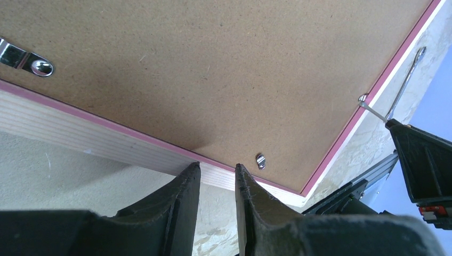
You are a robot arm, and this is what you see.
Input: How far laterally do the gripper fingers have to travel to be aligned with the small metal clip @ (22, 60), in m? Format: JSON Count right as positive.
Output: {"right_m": -0.069}
